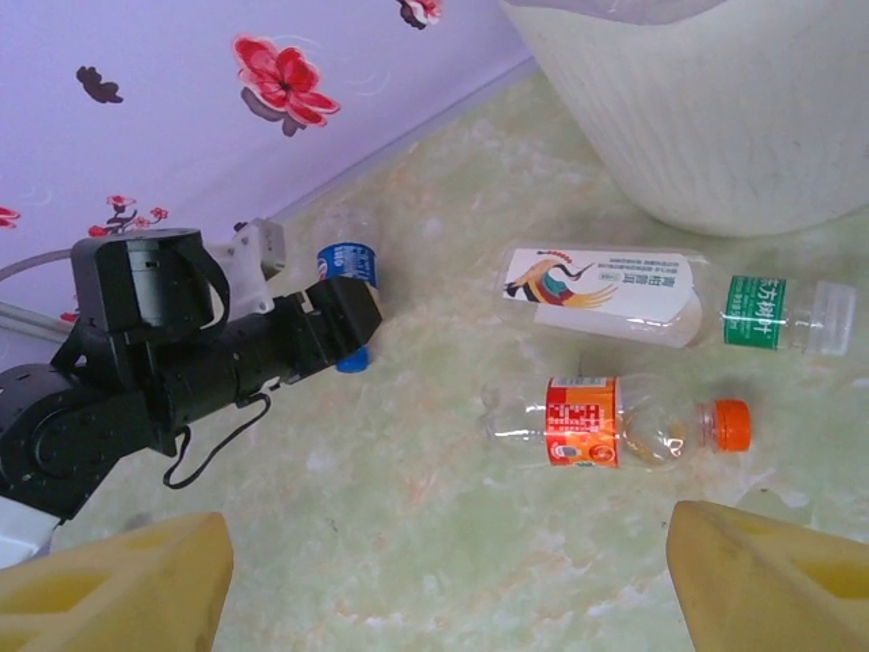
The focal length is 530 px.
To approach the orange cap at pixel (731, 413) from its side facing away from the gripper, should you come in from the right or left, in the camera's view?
right
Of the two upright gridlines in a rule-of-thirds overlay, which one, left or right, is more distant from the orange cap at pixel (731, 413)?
left
